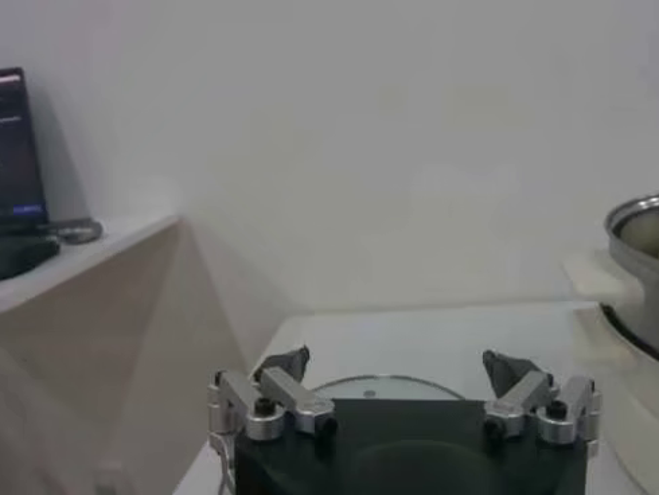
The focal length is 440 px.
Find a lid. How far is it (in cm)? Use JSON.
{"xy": [371, 385], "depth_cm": 55.9}
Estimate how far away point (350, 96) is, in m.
0.670
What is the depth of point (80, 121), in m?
0.743
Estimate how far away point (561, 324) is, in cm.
64.4
